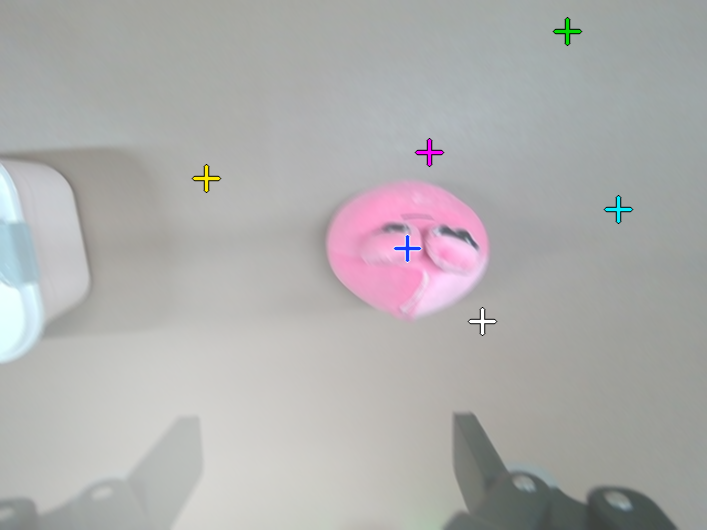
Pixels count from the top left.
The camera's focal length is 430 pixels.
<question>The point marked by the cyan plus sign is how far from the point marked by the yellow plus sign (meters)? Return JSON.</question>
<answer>{"estimate_m": 0.545}</answer>
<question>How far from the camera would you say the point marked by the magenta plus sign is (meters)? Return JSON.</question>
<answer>{"estimate_m": 0.549}</answer>
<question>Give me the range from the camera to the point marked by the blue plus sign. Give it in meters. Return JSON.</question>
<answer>{"estimate_m": 0.388}</answer>
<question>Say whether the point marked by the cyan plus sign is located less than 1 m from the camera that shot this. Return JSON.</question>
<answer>{"estimate": true}</answer>
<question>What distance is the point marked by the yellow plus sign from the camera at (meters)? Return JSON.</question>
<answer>{"estimate_m": 0.559}</answer>
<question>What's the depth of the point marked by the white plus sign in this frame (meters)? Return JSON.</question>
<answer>{"estimate_m": 0.600}</answer>
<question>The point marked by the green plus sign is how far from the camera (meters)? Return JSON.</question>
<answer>{"estimate_m": 0.514}</answer>
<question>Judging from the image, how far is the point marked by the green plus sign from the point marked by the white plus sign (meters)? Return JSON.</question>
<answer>{"estimate_m": 0.382}</answer>
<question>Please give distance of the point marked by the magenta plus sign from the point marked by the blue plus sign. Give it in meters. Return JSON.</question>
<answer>{"estimate_m": 0.213}</answer>
